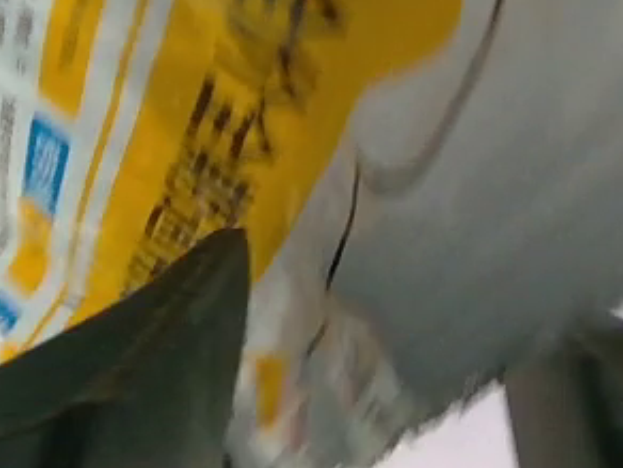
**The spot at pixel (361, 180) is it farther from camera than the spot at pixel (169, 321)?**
Yes.

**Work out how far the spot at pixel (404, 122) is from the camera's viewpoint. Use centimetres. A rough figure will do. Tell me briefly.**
Roughly 12 centimetres.

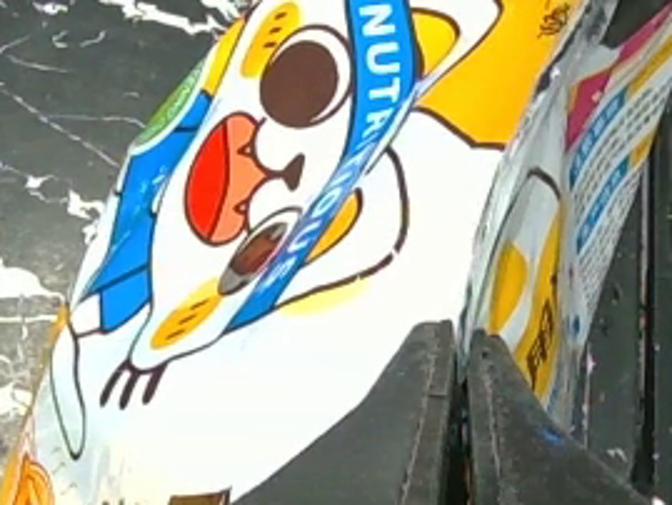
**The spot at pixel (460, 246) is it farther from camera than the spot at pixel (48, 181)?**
No.

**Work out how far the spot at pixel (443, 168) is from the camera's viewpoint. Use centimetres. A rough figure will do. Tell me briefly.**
Roughly 20 centimetres.

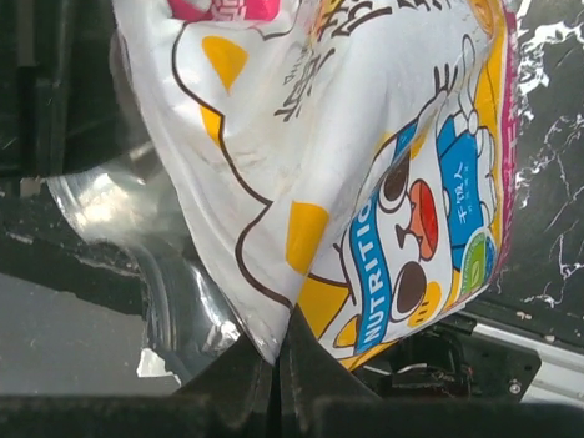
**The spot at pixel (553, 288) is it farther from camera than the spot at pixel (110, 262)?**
No.

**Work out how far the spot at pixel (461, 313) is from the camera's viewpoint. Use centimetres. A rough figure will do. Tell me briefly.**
Roughly 46 centimetres.

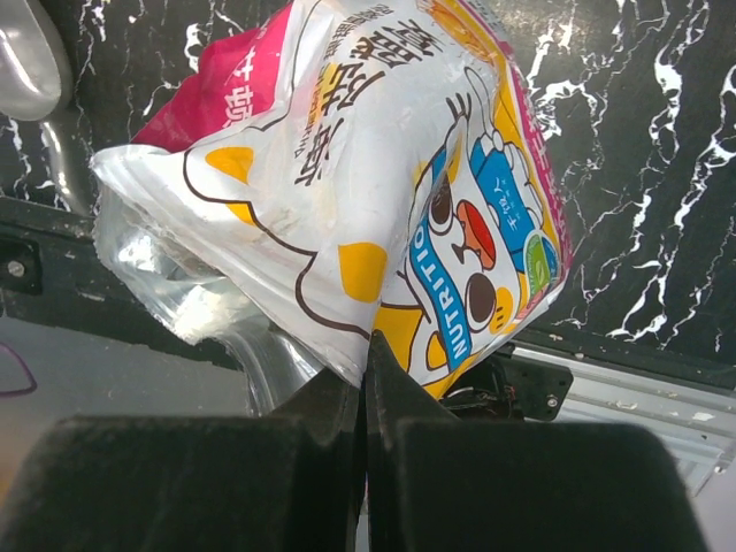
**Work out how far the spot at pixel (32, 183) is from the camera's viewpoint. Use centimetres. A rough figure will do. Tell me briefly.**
Roughly 47 centimetres.

